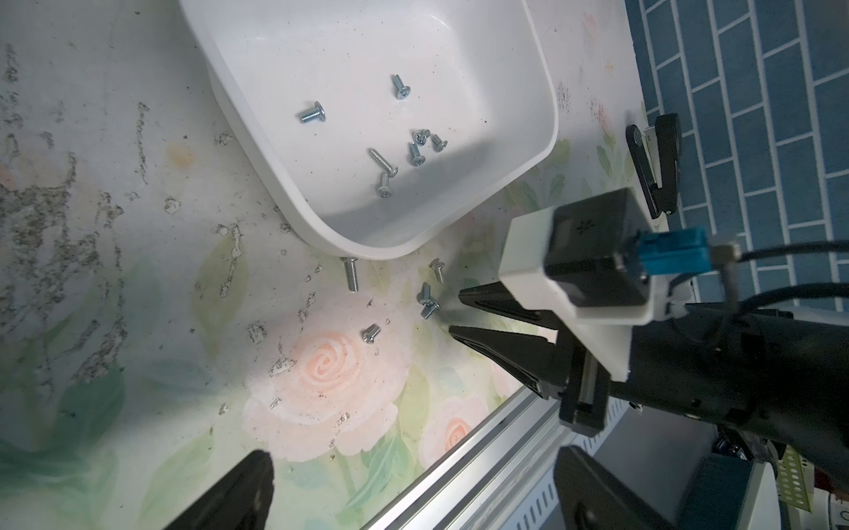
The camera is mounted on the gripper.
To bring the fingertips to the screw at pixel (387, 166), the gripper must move 0.022 meters to the left, 0.059 meters up and 0.180 meters forward.
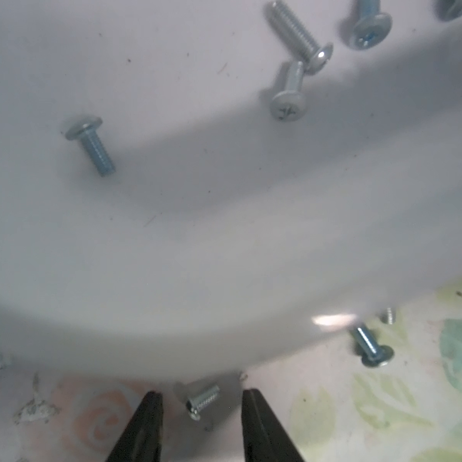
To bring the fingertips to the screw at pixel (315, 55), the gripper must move 0.038 meters to the right, 0.103 meters up and 0.043 meters forward.
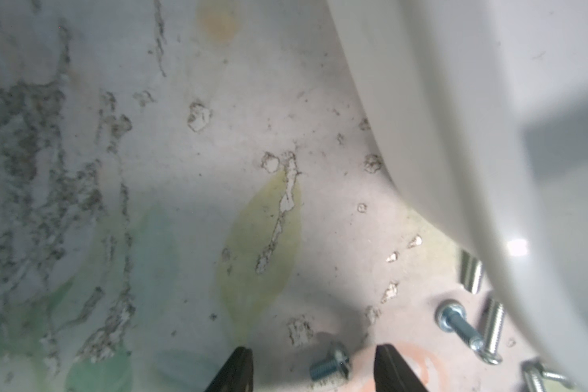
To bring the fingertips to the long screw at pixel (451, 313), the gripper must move 0.053 meters to the right, 0.003 meters up and 0.011 meters forward.
